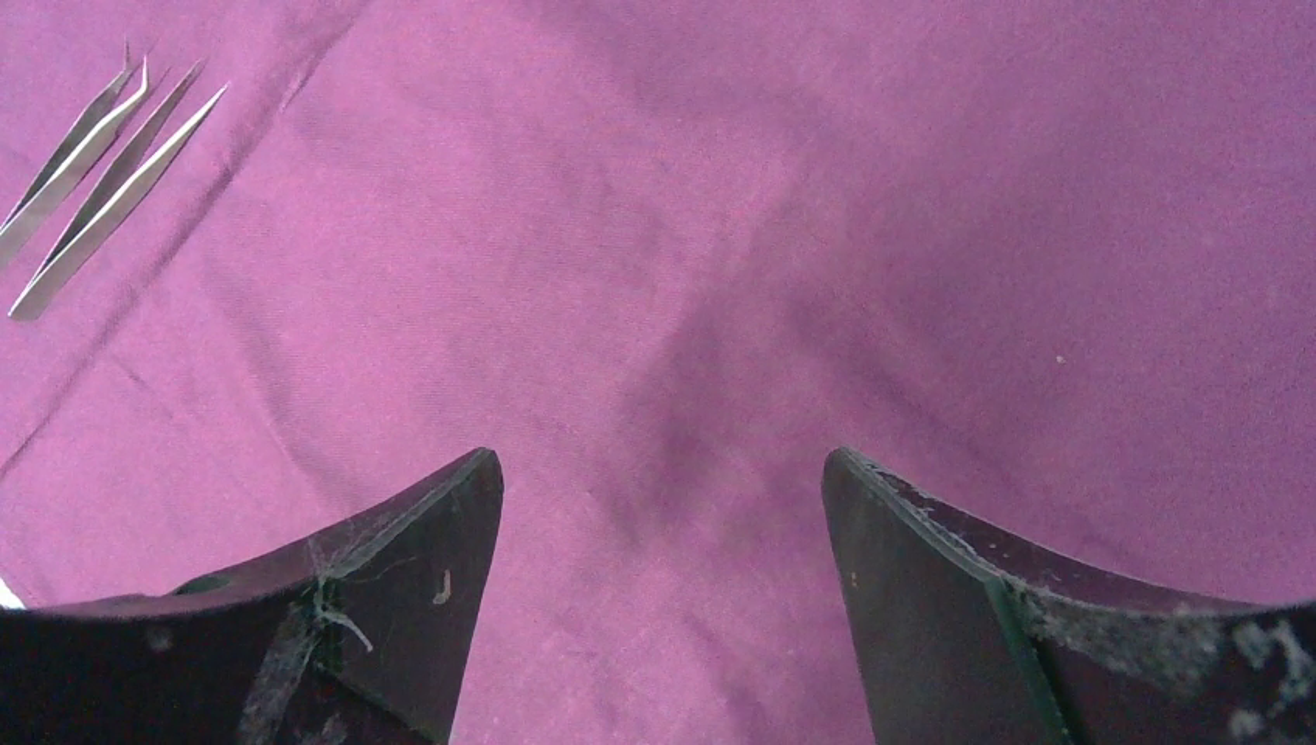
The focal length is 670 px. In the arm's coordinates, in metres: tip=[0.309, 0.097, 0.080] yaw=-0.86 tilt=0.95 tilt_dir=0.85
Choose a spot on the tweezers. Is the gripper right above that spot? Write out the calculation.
Tweezers: at (124, 185)
Going straight down, the gripper lands at: (705, 449)
Error right in the picture ≈ -0.236 m
Error up in the picture ≈ 0.106 m
Picture right, in the arm's axes = (cos(yaw), sin(yaw)) = (cos(-0.86), sin(-0.86)) = (0.652, -0.758)
Picture up, in the arm's axes = (-sin(yaw), cos(yaw)) = (0.758, 0.652)
Move = error right × picture right + error up × picture up = -0.236 × (0.652, -0.758) + 0.106 × (0.758, 0.652) = (-0.074, 0.248) m
Goal = tip + move = (0.309, 0.097) + (-0.074, 0.248) = (0.235, 0.345) m
Distance to move = √((-0.074)² + 0.248²) = 0.259 m
Lined up (within 0.02 m)? 0.259 ≥ 0.02, so no
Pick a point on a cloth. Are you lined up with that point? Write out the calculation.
Cloth: at (669, 244)
Going straight down, the gripper lands at: (705, 449)
Error right in the picture ≈ -0.012 m
Error up in the picture ≈ 0.069 m
Picture right, in the arm's axes = (cos(yaw), sin(yaw)) = (cos(-0.86), sin(-0.86)) = (0.652, -0.758)
Picture up, in the arm's axes = (-sin(yaw), cos(yaw)) = (0.758, 0.652)
Move = error right × picture right + error up × picture up = -0.012 × (0.652, -0.758) + 0.069 × (0.758, 0.652) = (0.044, 0.054) m
Goal = tip + move = (0.309, 0.097) + (0.044, 0.054) = (0.353, 0.151) m
Distance to move = √(0.044² + 0.054²) = 0.070 m
Lined up (within 0.02 m)? 0.070 ≥ 0.02, so no
